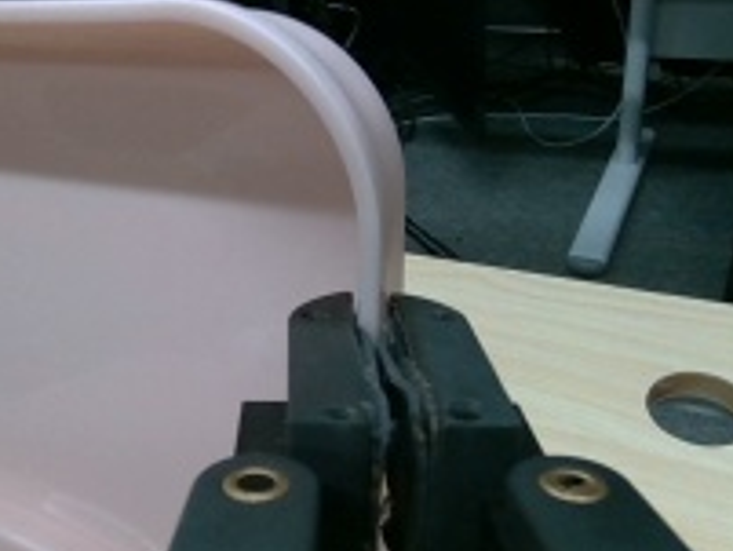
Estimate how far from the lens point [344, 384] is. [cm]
8.0
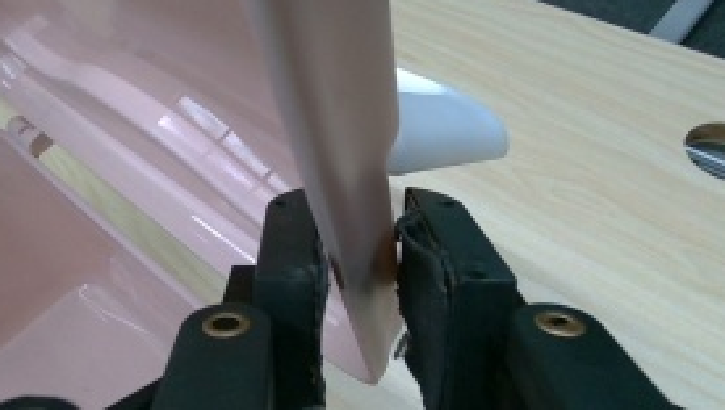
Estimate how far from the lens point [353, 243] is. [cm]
8.9
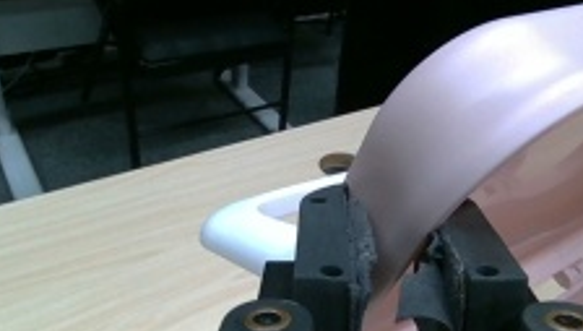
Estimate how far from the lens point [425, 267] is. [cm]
9.0
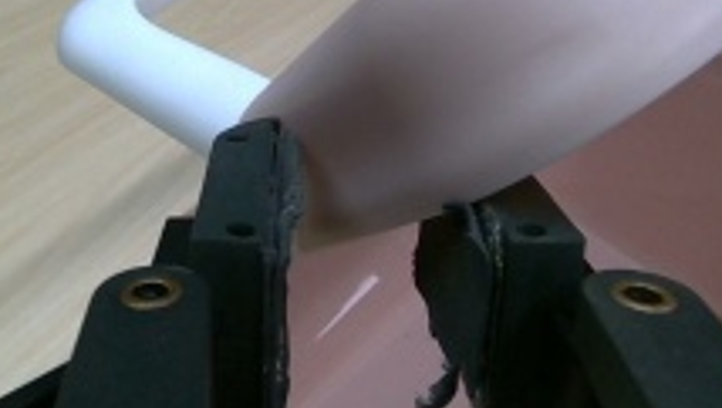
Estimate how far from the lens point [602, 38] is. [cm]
8.0
